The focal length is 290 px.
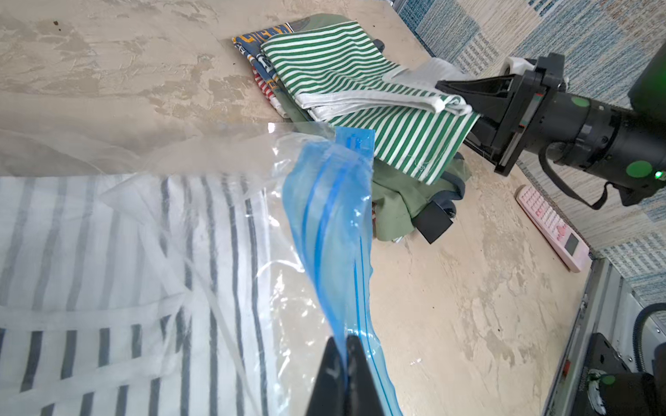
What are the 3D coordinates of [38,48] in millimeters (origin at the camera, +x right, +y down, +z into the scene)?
(-287, -147, 282)

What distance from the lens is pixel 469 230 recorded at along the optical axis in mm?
434

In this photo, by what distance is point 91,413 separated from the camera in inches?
6.86

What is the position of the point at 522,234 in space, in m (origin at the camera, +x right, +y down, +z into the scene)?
(0.327, 0.041, 0.488)

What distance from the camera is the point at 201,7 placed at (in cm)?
39.9

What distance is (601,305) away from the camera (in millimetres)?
496

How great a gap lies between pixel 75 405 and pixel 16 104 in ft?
0.79

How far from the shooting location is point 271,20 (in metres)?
0.45

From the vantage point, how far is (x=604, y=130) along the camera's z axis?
0.24m

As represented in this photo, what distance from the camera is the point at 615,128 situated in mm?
236

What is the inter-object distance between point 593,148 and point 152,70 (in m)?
0.45

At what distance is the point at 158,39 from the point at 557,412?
0.65 meters

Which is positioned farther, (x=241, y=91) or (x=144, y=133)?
(x=241, y=91)

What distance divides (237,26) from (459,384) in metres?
0.52

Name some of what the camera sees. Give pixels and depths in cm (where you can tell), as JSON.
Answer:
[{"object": "grey-striped white garment", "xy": [79, 246], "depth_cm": 20.8}, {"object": "clear crinkly plastic vacuum bag", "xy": [325, 201]}]

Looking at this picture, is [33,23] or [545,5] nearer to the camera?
[33,23]

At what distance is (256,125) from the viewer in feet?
1.14

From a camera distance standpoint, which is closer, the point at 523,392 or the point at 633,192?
the point at 633,192
